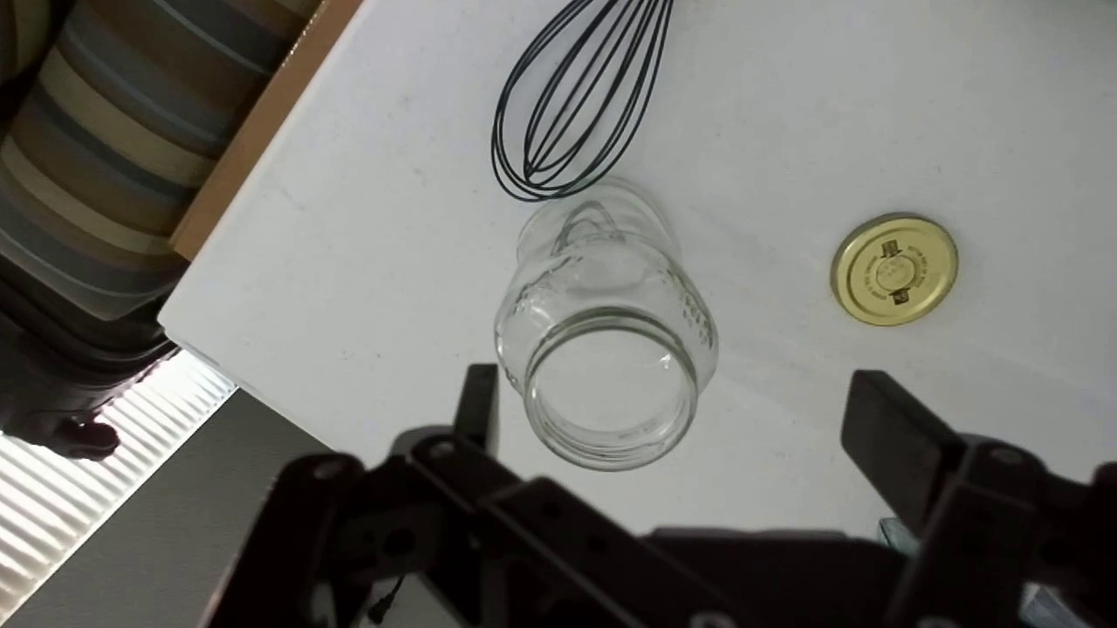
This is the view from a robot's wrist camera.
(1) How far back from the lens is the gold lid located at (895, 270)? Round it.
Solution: 36 centimeters
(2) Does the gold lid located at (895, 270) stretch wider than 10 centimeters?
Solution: no
